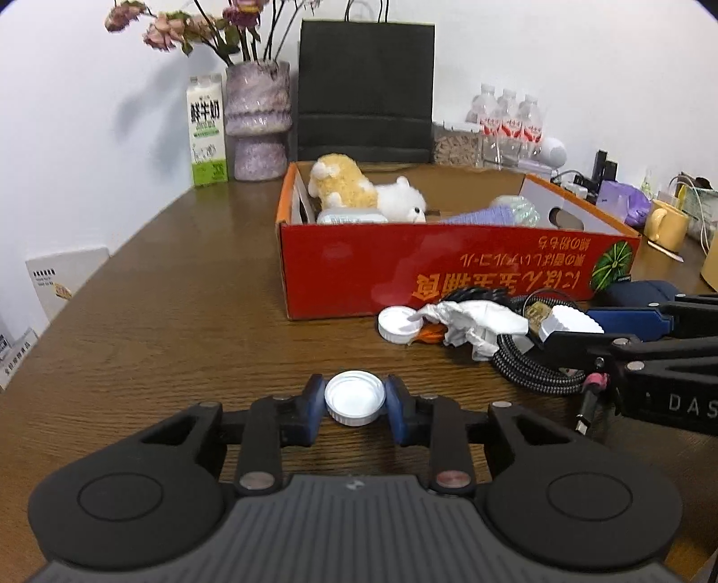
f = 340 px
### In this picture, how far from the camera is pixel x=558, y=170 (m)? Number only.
0.730

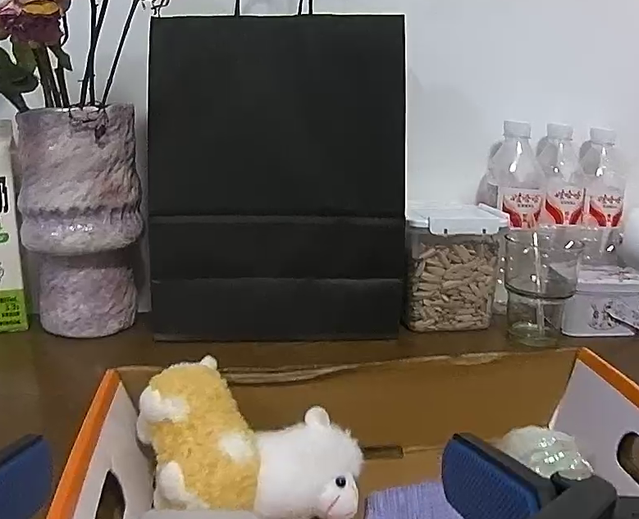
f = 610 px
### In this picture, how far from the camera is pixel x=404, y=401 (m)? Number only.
0.404

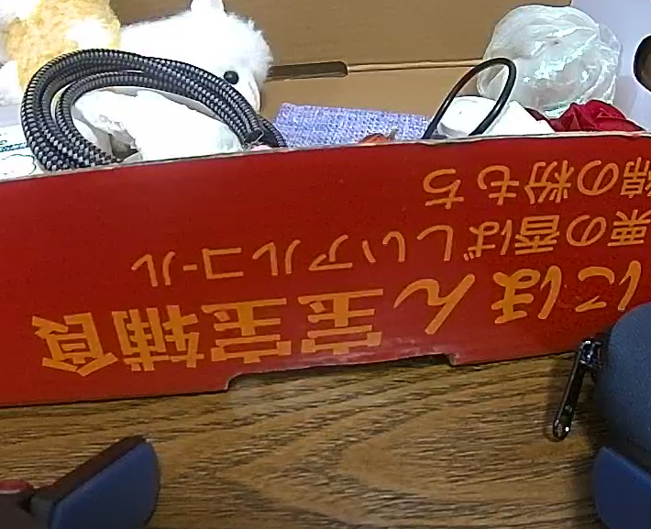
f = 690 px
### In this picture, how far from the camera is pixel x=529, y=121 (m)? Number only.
0.211

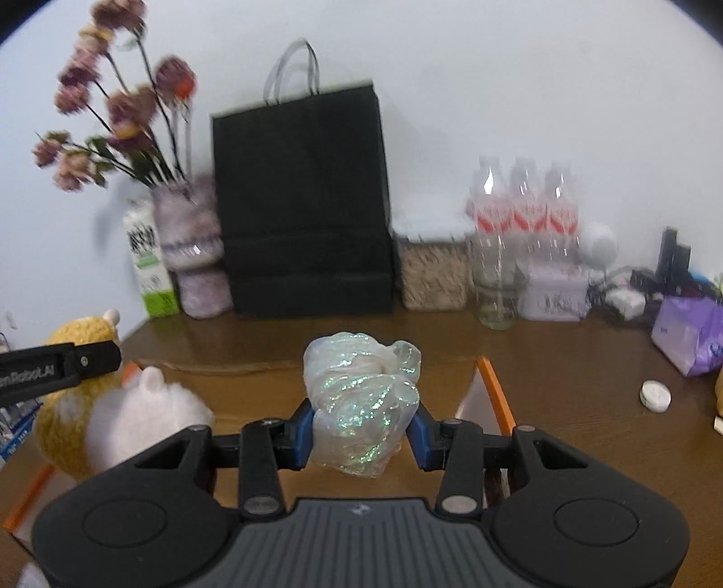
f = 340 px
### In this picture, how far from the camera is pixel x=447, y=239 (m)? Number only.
0.429

